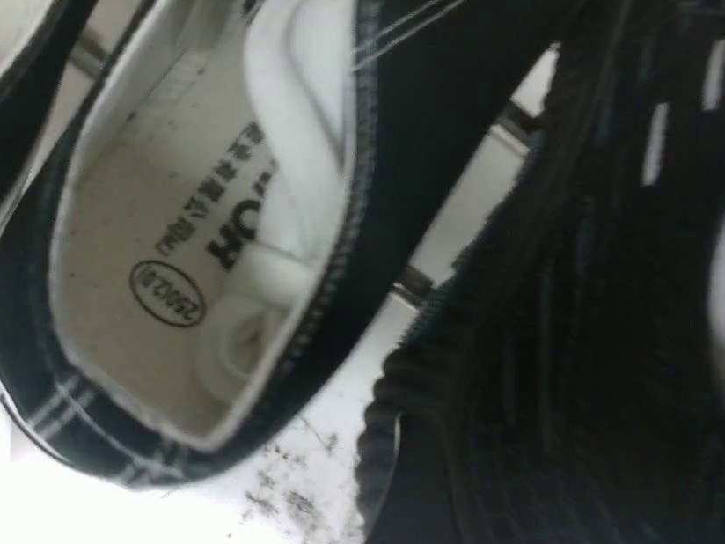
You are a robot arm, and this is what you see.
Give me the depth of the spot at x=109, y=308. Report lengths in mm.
152 millimetres, roughly.
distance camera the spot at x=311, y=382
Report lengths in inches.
Its depth is about 5.4 inches.
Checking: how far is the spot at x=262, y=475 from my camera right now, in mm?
Estimated at 258 millimetres.
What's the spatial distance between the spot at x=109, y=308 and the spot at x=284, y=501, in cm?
12.9 centimetres or so.
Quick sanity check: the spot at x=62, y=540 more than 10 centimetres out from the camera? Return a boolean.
True
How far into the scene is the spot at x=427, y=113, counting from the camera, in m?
I'd say 0.160 metres.
